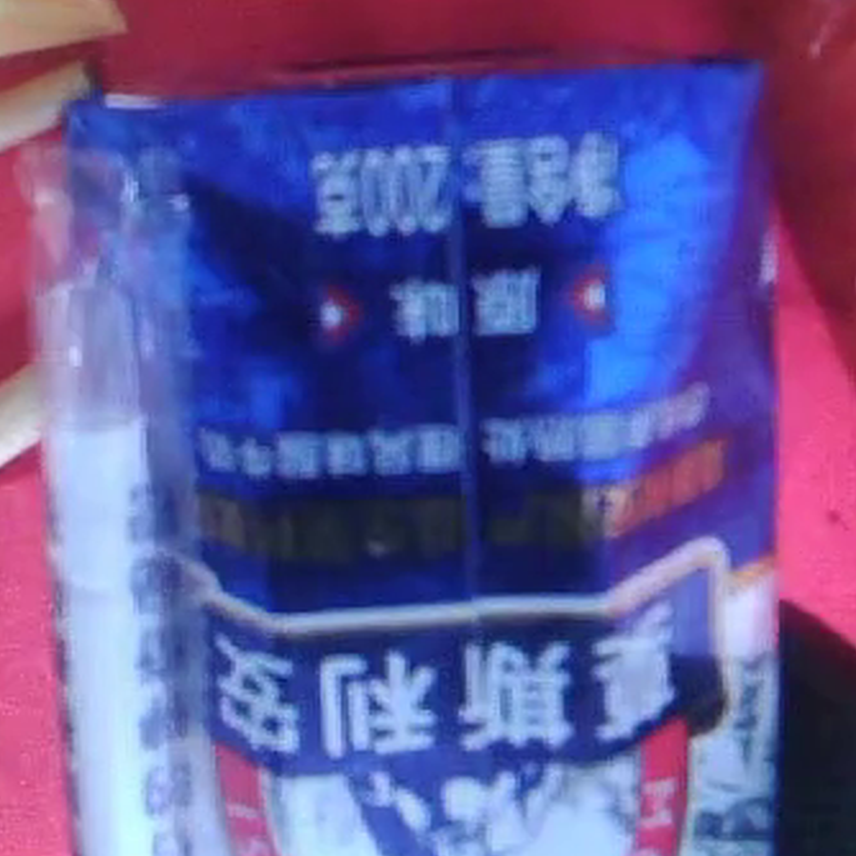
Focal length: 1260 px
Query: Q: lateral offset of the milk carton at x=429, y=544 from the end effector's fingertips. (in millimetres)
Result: 4 mm right
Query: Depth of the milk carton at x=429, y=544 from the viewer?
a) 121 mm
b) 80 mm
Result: b)
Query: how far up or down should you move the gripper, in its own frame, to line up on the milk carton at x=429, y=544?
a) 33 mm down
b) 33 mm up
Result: b)
